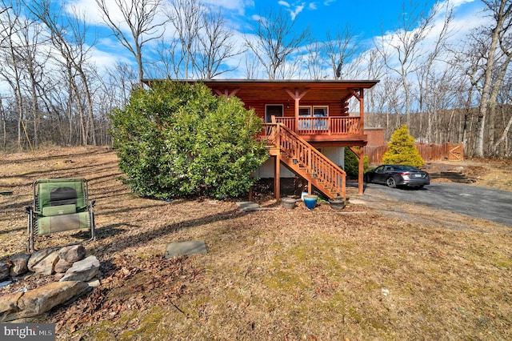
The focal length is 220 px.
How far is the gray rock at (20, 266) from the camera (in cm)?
310.4
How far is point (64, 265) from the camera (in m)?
3.141
